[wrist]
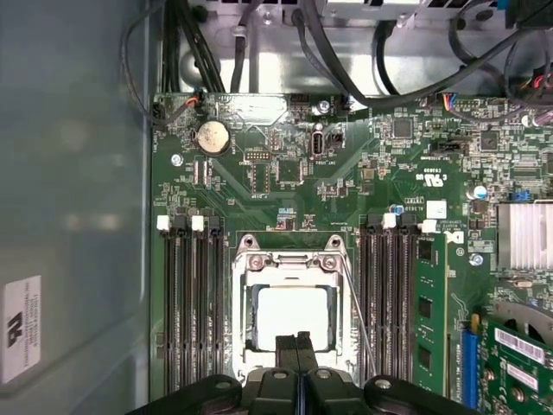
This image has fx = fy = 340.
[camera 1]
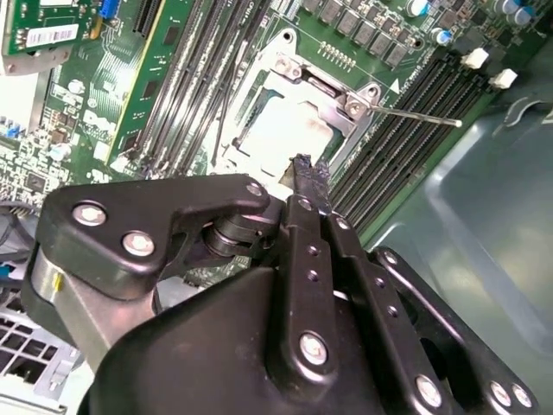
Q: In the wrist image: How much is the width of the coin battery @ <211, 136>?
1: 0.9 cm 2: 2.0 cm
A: 2
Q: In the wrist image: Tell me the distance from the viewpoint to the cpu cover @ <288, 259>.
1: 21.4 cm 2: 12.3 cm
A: 1
